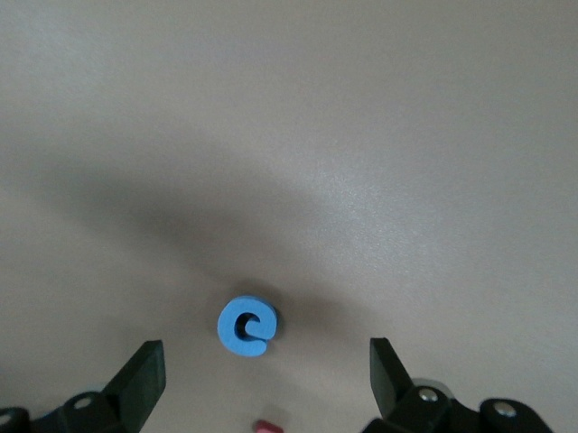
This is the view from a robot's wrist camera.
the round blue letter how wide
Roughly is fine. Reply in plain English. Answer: Probably around 32 mm.
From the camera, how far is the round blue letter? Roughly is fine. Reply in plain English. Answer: Its depth is about 190 mm.
